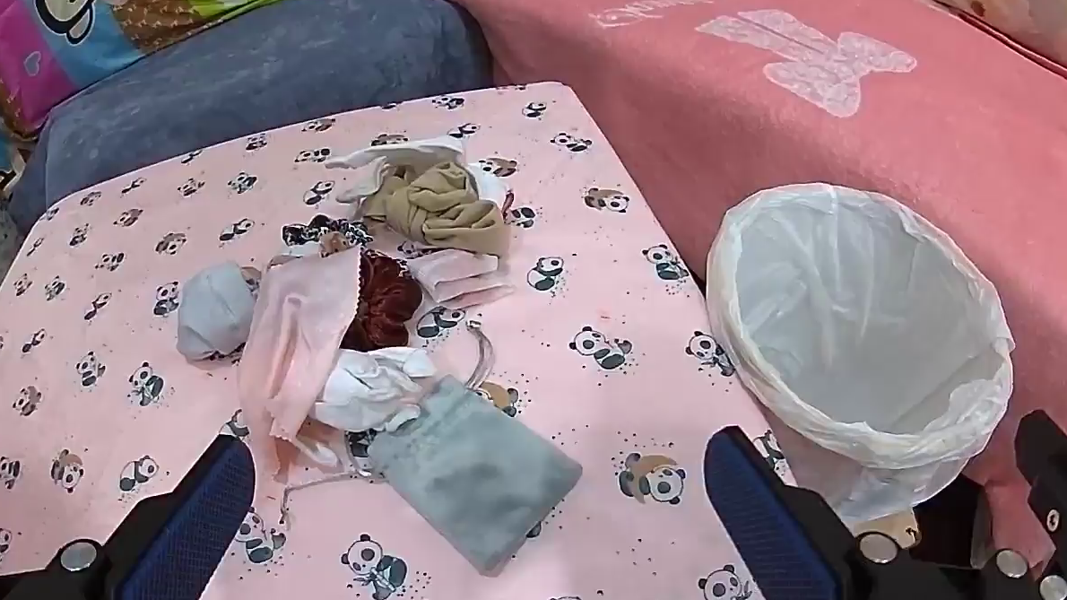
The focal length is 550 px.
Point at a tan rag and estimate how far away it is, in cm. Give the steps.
Position in the image: (435, 209)
Edge pixels: (431, 247), (443, 162)
Size in pixels = sqrt((443 - 431)^2 + (247 - 162)^2) = 86 px
True size: about 5.6 cm
Depth = focal length * true size / size in pixels = 550 * 5.6 / 86 = 35.8 cm
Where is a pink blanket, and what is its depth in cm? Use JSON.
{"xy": [734, 67], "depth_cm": 47.2}
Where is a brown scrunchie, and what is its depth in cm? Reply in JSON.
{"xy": [390, 293], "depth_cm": 32.7}
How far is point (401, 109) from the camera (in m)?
0.552
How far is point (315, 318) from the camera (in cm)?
29.3
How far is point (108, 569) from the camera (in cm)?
6.3
